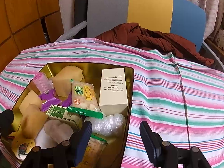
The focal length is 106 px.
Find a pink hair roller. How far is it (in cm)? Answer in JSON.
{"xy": [41, 82], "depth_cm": 22.4}
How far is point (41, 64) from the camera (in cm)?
36.1
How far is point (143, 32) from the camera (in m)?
0.52
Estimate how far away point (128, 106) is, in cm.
18.2
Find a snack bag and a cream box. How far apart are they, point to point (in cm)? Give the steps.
Snack bag: pixel (83, 96), depth ≈ 19.1 cm
Cream box: pixel (113, 89), depth ≈ 19.7 cm
Difference across the image ≈ 5.8 cm
Depth difference = 19.7 - 19.1 = 0.6 cm
Distance = sqrt(difference across the image^2 + depth difference^2) = sqrt(5.8^2 + 0.6^2) = 5.8 cm
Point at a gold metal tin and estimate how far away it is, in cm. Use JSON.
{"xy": [52, 67], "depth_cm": 28.6}
